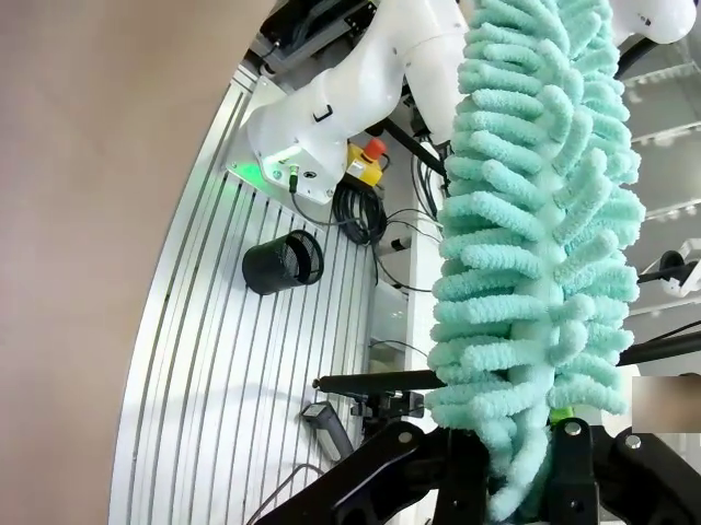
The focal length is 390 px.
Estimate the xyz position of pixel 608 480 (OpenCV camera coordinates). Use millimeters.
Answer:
(71, 56, 86)

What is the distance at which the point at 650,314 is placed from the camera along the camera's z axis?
7.102 ft

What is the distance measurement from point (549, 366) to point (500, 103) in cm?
8.3

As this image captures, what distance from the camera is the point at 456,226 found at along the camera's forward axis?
0.116 metres

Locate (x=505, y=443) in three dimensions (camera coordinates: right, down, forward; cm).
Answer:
(3.8, 4.1, 9.1)

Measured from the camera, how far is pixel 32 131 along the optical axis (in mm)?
171

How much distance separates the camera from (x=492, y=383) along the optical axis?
10.0 centimetres

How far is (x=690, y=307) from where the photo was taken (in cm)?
204.0

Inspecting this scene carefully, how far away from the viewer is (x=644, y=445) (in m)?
0.084

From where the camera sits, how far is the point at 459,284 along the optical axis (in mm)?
111

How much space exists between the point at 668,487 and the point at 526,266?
0.251 ft

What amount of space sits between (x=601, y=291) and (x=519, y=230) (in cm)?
3.6

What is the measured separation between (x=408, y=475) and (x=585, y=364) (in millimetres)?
61

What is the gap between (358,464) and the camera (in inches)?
3.72

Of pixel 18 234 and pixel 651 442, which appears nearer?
pixel 651 442

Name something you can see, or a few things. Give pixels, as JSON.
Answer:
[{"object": "duster", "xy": [537, 220]}]
